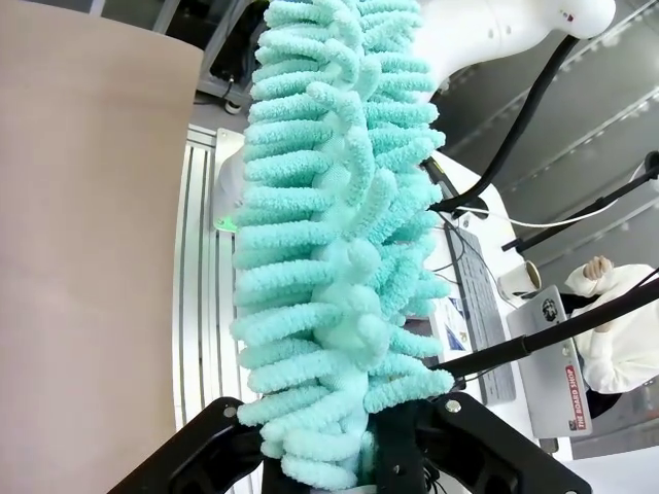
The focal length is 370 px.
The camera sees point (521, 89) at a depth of 2.096 m.
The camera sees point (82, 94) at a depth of 0.431 m.
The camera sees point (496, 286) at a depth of 0.908 m.
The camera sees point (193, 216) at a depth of 0.605 m.
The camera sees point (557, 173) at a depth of 2.025 m.
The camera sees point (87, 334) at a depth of 0.317 m.
